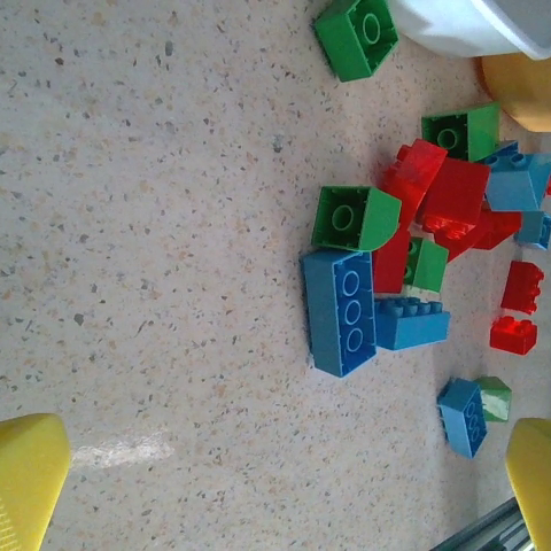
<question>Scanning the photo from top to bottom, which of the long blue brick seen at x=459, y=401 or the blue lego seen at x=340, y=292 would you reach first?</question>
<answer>the blue lego</answer>
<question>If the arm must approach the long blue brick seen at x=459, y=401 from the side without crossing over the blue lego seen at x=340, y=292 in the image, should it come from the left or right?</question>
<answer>right</answer>
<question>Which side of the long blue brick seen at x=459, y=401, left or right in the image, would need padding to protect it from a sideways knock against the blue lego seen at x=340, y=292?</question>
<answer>left</answer>
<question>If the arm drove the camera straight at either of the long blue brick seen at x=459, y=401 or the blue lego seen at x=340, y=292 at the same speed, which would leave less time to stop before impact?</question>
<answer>the blue lego</answer>
